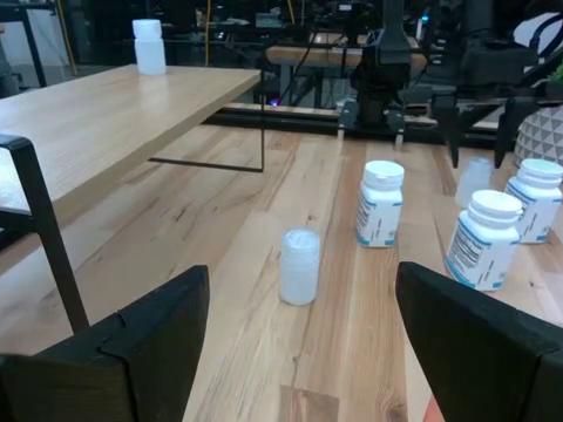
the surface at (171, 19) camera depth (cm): 399.0
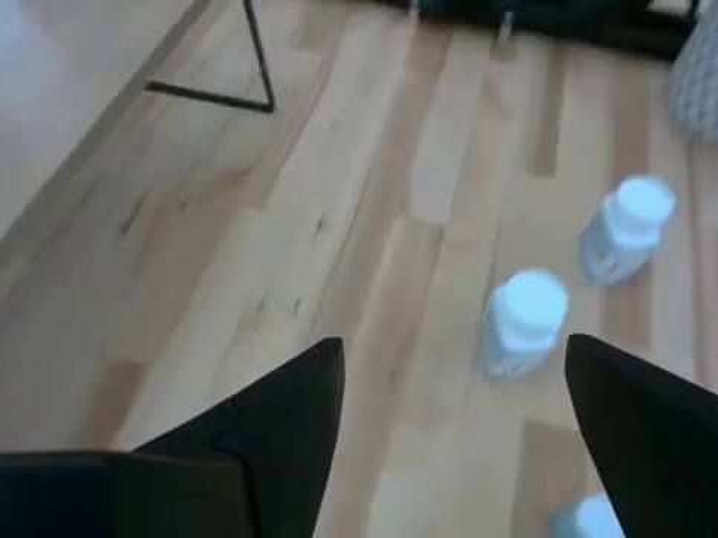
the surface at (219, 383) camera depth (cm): 35.3
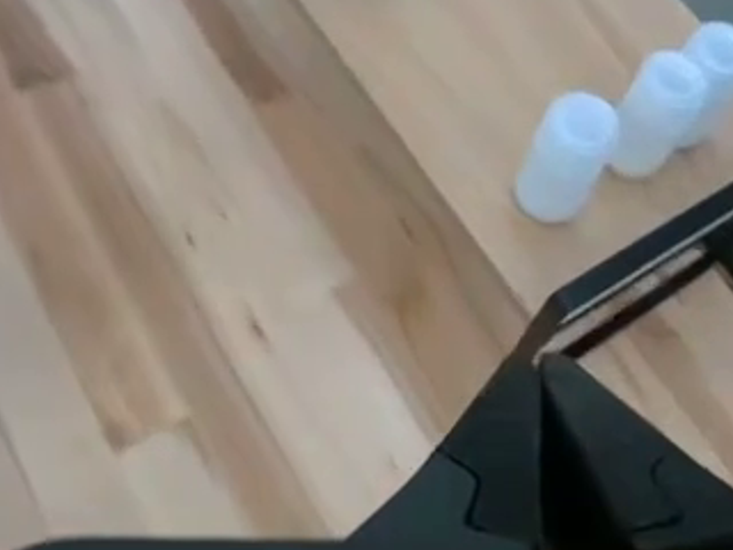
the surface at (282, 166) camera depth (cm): 52.7
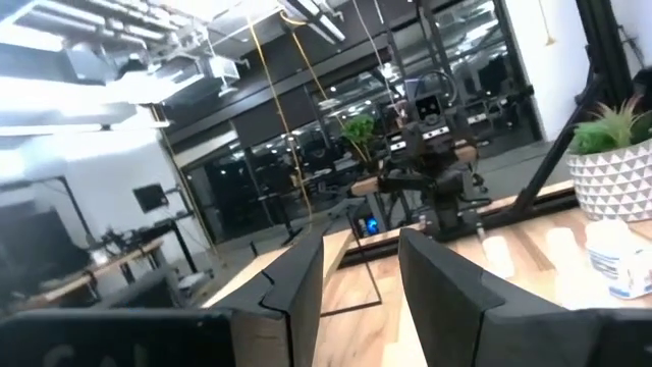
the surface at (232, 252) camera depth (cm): 484.6
